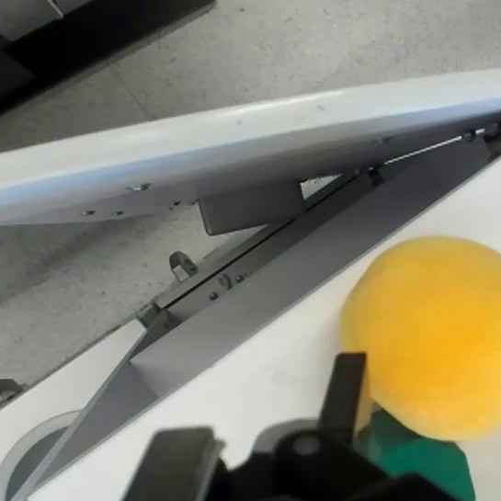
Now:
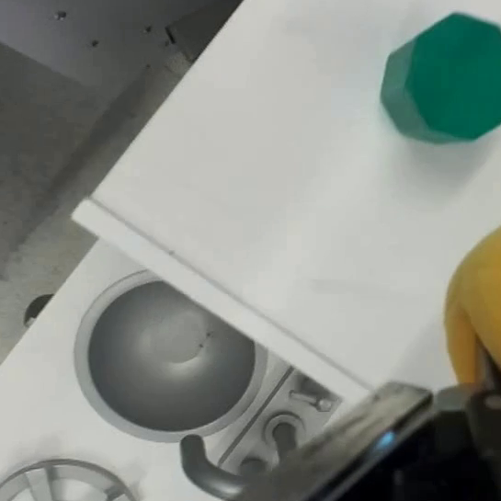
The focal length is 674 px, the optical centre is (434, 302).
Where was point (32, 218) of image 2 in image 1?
[18, 284]
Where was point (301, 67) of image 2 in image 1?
[274, 414]
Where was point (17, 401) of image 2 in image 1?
out of view
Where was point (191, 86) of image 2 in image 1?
[160, 414]
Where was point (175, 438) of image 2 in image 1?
out of view
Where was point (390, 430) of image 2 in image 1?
on the gripper
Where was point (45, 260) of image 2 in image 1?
[15, 327]
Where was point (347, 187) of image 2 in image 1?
out of view
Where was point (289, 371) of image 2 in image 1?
out of view
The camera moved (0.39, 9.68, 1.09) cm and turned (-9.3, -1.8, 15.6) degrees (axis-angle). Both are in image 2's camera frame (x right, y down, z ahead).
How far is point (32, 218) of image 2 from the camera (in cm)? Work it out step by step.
Same point in image 1: (18, 284)
Lens distortion: small
Corrected for the turn = (18, 284) rotated by (9.3, 1.8, -15.6) degrees = (41, 285)
Parallax in y = 285 - 218 = 67 px
Pixels from centre = 285 - 302 = -17 px
Depth = (focal length * move down - pixels from centre * move ahead) / parallax = (674 * 9.68 - (-17) * 1.09) / 67 = (6524.32 - (-18.53)) / 67 = 6542.85 / 67 = 97.7 cm
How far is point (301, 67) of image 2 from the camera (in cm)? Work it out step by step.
Same point in image 1: (274, 414)
Lens distortion: small
Corrected for the turn = (274, 414) rotated by (9.3, 1.8, -15.6) degrees = (319, 339)
Parallax in y = 339 - 67 = 272 px
Pixels from centre = 339 - 302 = 37 px
Depth = (focal length * move down - pixels from centre * move ahead) / parallax = (674 * 9.68 - 37 * 1.09) / 272 = (6524.32 - 40.33) / 272 = 6483.99 / 272 = 23.8 cm
